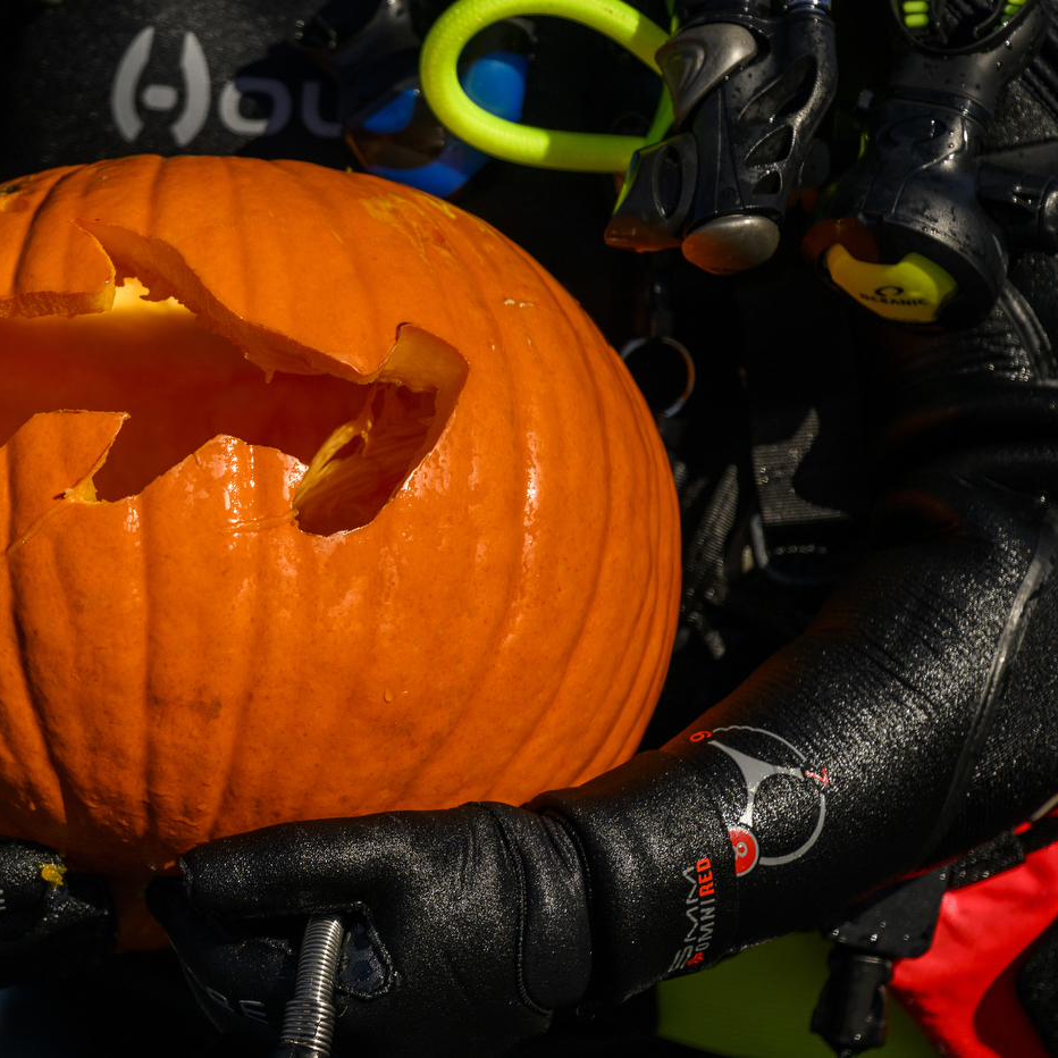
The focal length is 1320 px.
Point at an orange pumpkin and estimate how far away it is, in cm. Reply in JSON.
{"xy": [201, 515], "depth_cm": 40.8}
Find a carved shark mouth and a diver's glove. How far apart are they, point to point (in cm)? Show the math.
Carved shark mouth: at (168, 393), depth ≈ 41.9 cm
Diver's glove: at (408, 925), depth ≈ 42.7 cm
Difference across the image ≈ 18.8 cm
Depth difference = 42.7 - 41.9 = 0.8 cm
Straight-line distance = √(difference across the image² + depth difference²) = √(18.8² + 0.8²) = 18.8 cm
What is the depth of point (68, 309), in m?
0.424
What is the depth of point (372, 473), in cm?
44.3
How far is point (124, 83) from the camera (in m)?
0.636
